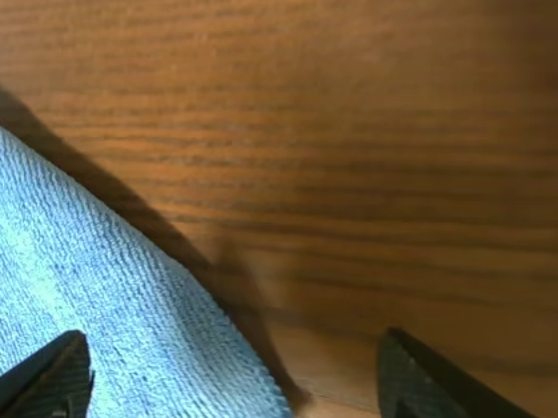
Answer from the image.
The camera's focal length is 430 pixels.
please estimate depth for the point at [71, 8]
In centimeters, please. 15.6 cm
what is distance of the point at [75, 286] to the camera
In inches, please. 5.3 in
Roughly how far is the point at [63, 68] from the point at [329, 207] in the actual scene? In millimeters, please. 112 mm
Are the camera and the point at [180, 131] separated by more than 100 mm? yes
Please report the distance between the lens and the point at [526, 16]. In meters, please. 0.130 m
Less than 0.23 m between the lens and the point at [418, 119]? yes
